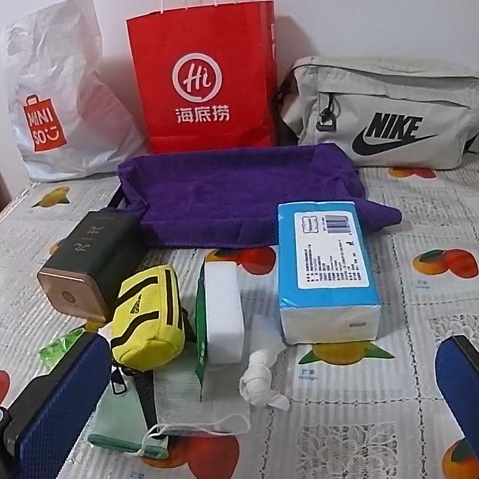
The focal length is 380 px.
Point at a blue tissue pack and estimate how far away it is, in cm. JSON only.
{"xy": [323, 273], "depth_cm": 34.6}
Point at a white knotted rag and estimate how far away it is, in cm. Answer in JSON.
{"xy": [259, 379], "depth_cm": 29.8}
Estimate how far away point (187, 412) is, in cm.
28.7
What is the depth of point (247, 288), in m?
0.42
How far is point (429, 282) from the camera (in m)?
0.40
